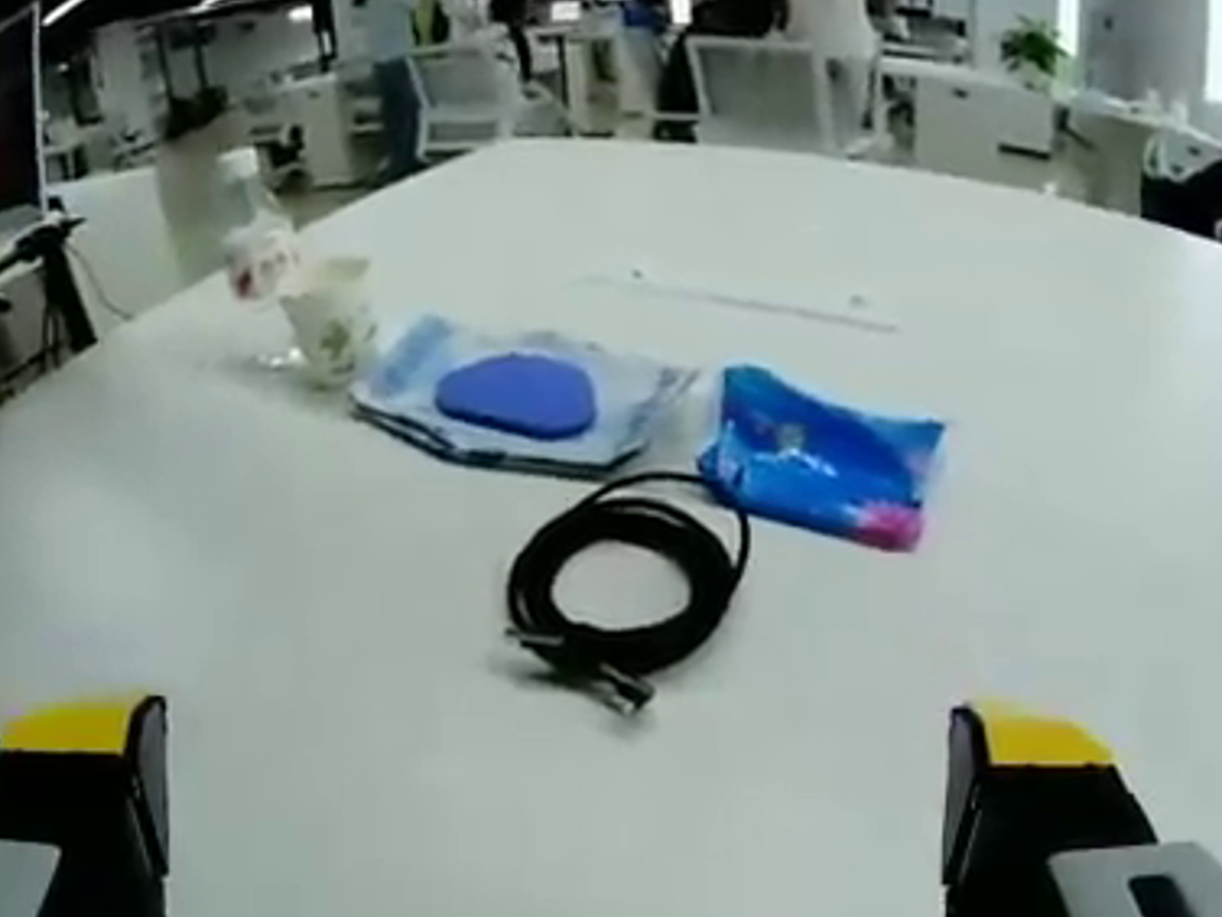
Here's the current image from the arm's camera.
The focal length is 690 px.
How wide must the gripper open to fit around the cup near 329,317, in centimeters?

roughly 5.9 centimeters

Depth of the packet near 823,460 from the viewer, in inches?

roughly 14.0 inches

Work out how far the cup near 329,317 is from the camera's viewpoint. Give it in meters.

roughly 0.459 meters

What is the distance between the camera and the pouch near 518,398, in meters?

roughly 0.438 meters

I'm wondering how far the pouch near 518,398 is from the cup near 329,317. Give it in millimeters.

roughly 147 millimeters

